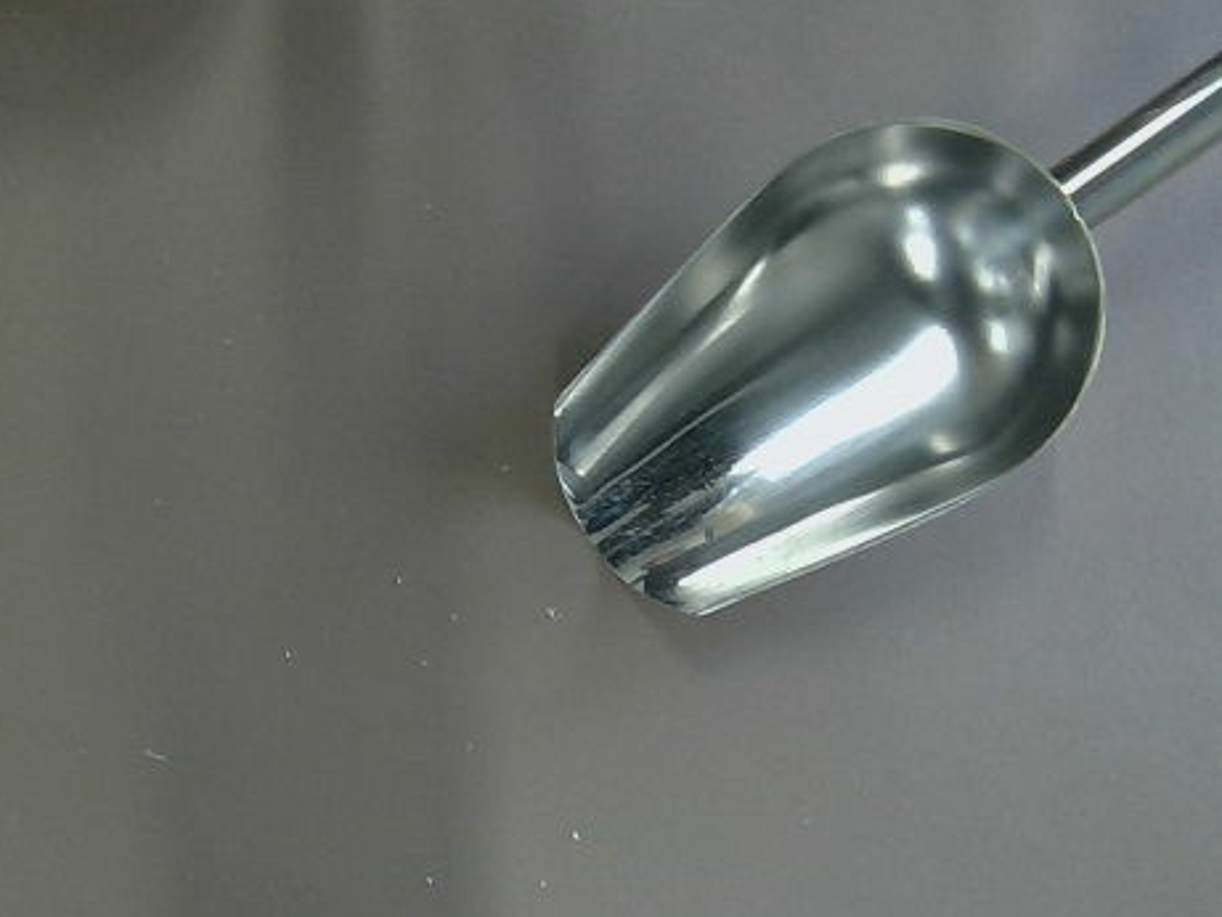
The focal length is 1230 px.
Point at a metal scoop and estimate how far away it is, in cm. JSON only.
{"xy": [831, 361], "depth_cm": 32.1}
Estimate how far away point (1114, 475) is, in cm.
34.4
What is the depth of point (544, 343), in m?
0.347
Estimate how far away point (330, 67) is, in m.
0.350
